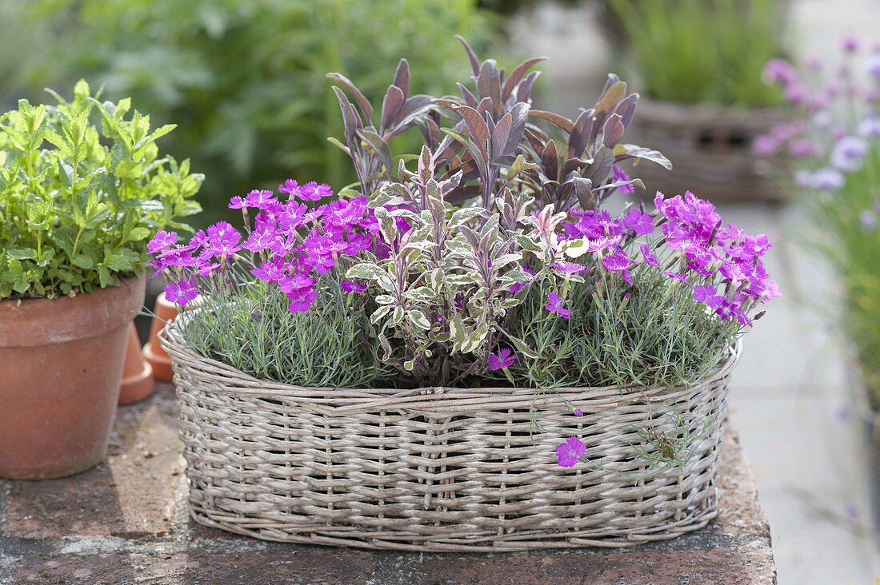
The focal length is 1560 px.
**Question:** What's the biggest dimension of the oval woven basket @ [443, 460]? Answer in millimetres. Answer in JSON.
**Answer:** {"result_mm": 389}

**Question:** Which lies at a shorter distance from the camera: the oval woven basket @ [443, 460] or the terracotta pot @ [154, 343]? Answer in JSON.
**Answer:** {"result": "oval woven basket"}

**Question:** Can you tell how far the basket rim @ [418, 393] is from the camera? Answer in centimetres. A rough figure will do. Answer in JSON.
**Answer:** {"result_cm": 111}

